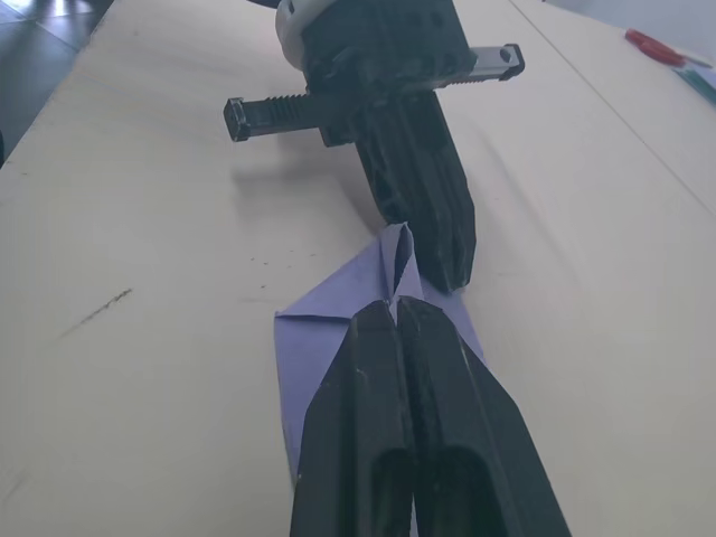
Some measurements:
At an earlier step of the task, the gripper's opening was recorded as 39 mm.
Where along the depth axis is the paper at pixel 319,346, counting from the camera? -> 0.134 m
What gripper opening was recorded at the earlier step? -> 39 mm
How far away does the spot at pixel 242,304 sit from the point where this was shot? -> 0.139 m
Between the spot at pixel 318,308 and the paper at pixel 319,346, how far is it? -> 0.013 m
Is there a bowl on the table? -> No, there is no bowl visible on the table.
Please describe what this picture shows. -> Two dark robotic grippers are positioned at a thin, partly folded sheet of material on a pale tabletop, with a few colourful items lying near the upper right corner.
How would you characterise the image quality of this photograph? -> The image is somewhat hazy and soft, with low contrast.
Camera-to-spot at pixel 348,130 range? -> 0.163 m
